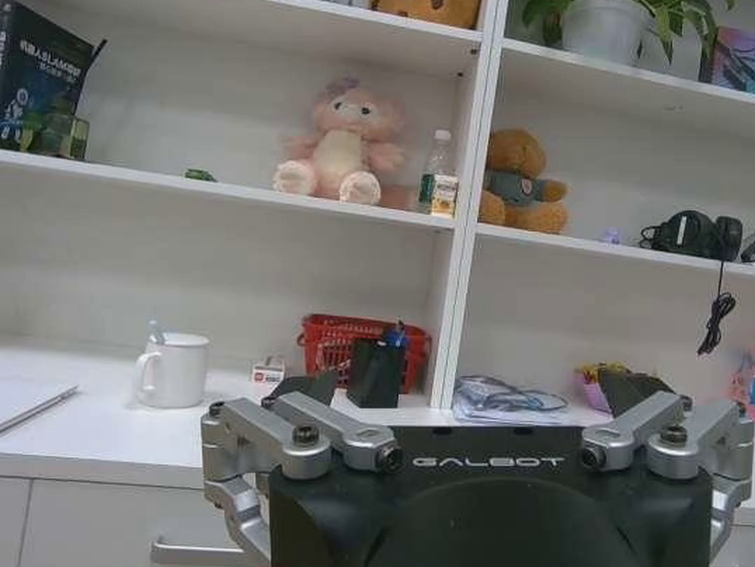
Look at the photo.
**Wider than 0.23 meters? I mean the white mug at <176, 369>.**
no

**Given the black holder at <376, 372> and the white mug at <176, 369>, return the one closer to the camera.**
The closer one is the white mug.

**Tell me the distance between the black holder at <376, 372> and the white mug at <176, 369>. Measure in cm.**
That's roughly 31.5 centimeters.

